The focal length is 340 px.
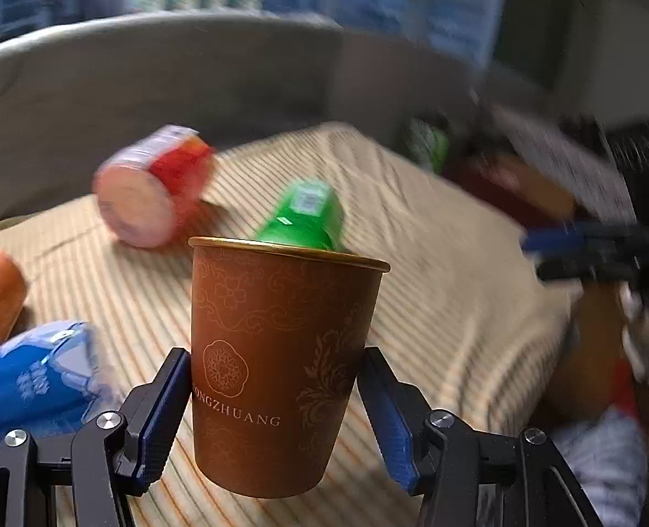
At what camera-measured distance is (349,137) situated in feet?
1.645

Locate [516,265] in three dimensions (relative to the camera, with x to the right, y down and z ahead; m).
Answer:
(0.208, 0.002, 0.322)

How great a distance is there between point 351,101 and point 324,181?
30.4cm

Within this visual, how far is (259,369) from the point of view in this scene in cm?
8.6

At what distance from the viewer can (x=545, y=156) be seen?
90.8 centimetres

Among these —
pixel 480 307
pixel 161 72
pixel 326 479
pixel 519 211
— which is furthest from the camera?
pixel 519 211

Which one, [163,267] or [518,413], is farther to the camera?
[163,267]

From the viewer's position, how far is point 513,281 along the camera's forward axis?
0.995ft

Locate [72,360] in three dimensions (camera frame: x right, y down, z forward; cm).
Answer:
(-10.6, 4.2, 11.0)

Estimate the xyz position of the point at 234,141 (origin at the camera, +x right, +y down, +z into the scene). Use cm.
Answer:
(-13.1, -18.5, 47.1)

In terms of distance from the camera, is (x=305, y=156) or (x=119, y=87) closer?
(x=119, y=87)

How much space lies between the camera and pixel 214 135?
1.444ft

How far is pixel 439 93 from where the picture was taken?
79.8 cm

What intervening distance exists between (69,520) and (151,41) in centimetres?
45.8

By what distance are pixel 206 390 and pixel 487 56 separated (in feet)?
3.817

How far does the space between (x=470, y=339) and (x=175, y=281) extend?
22.9 centimetres

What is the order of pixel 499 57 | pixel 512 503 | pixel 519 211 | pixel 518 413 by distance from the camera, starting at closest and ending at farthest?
pixel 512 503 < pixel 518 413 < pixel 519 211 < pixel 499 57

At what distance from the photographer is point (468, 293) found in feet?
0.920

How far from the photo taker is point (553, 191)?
73.6cm

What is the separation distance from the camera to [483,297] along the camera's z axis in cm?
27.9

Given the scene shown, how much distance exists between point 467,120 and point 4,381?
1194 mm

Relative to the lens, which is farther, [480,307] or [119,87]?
[119,87]

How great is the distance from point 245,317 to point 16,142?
0.384 m
